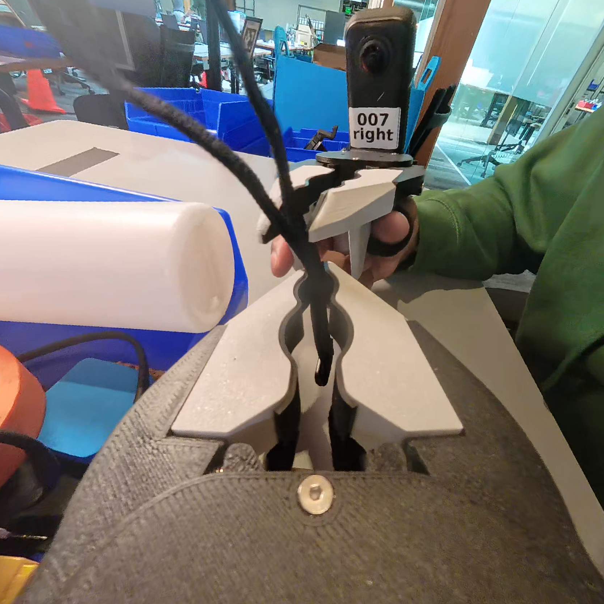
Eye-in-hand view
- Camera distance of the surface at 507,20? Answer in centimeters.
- About 311.0 cm from the camera.
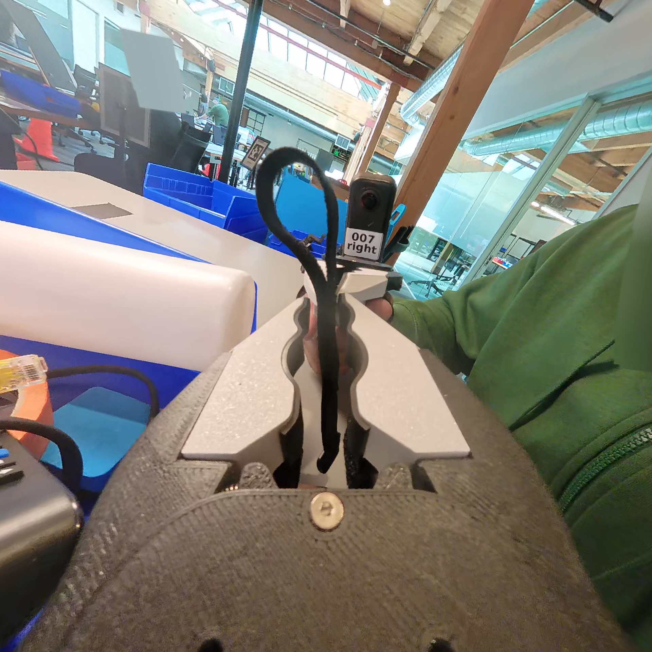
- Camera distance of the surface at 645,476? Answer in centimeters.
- About 16.3 cm from the camera.
